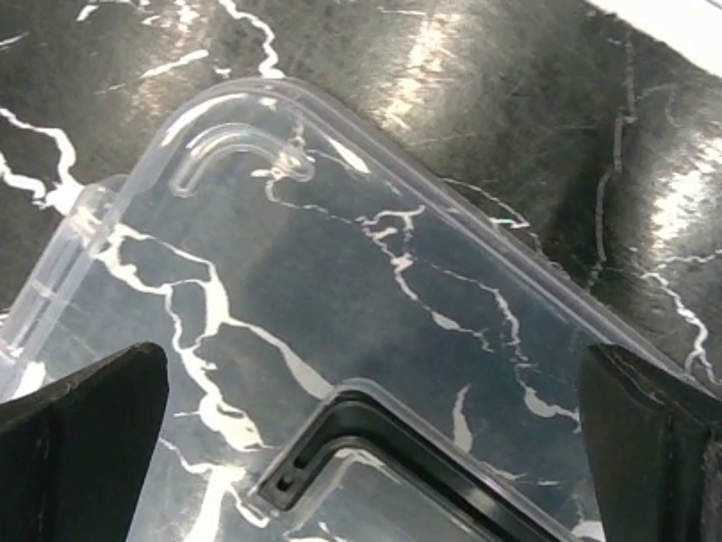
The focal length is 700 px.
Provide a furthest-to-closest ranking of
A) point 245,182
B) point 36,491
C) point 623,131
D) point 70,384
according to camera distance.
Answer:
1. point 245,182
2. point 623,131
3. point 70,384
4. point 36,491

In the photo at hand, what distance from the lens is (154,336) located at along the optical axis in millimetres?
197

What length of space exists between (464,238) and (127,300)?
9.4 centimetres

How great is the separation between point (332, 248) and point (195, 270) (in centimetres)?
3.8

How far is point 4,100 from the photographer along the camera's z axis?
7.46 inches

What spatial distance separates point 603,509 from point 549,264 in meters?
0.06

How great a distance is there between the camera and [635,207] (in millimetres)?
163

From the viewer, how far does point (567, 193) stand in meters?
0.17

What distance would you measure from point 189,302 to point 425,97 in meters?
0.08

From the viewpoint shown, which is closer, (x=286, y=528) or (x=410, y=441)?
(x=410, y=441)

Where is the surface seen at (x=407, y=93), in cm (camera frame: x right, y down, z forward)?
(1.1, -4.2, 16.7)

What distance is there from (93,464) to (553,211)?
11.3cm

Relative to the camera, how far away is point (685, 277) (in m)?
0.16

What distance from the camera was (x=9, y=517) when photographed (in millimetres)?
90

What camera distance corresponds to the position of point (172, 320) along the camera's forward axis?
7.66 inches

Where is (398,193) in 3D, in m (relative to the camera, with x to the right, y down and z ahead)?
(0.009, -0.019, 0.173)

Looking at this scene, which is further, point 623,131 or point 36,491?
point 623,131

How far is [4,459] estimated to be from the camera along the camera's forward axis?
89 millimetres

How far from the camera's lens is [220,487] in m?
0.20

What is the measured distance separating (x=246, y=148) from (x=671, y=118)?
102 mm

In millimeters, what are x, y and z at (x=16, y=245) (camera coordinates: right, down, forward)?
(-94, -7, 199)

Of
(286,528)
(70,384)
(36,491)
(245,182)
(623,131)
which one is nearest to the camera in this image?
(36,491)

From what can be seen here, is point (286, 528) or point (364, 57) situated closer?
point (364, 57)
